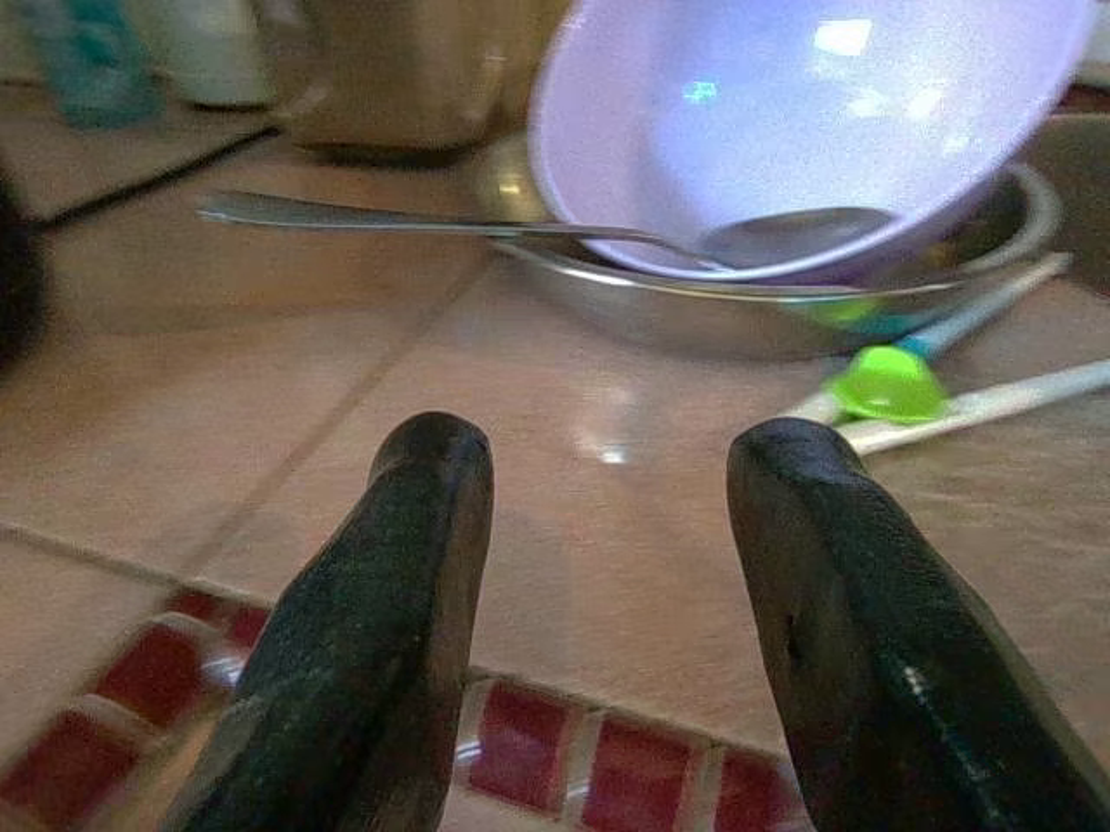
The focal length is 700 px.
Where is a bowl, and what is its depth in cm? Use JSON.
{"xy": [691, 117], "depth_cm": 24.9}
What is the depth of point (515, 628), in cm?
12.8
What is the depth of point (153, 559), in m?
0.145
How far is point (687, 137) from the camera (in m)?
0.250
